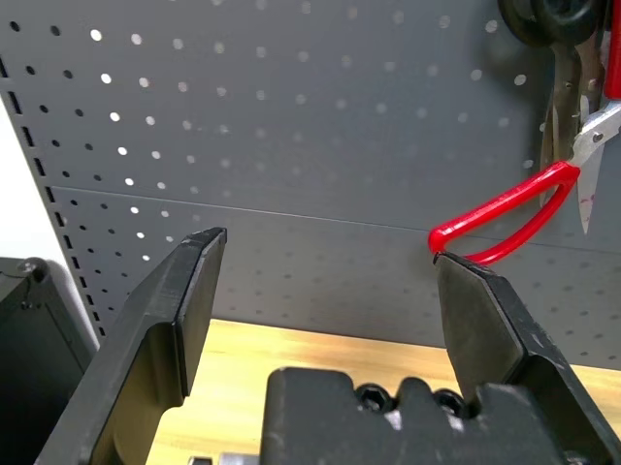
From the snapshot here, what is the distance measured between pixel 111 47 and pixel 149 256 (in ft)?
0.49

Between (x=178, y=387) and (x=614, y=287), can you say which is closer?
(x=178, y=387)

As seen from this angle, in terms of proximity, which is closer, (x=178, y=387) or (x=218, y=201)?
(x=178, y=387)

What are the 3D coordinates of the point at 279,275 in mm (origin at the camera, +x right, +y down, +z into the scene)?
(-22, 31, 299)

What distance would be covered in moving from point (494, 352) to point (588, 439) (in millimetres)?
25

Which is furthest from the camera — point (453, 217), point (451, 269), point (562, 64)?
point (453, 217)

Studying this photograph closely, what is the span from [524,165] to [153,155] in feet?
0.76

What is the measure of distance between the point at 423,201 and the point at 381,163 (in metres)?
0.04

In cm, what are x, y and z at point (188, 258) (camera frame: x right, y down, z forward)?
(-3.0, 0.6, 9.6)

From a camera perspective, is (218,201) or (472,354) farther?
(218,201)

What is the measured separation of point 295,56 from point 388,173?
0.290 ft

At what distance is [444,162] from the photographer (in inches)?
9.16

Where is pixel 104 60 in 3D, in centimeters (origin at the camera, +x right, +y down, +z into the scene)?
(-11.7, -10.1, 21.9)

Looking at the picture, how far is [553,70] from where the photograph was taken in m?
0.20

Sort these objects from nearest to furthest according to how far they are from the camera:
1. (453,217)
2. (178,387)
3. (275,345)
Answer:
(178,387)
(453,217)
(275,345)

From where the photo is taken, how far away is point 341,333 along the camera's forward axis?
33.0cm

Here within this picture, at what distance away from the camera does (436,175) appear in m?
0.24

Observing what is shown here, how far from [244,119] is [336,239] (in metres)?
0.10

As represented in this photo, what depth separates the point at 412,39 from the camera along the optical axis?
0.20m

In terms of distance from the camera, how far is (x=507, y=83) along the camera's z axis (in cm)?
20.3

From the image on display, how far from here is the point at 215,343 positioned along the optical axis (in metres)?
0.33

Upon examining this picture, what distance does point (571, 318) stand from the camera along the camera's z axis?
0.973ft

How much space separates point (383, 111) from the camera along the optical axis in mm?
219
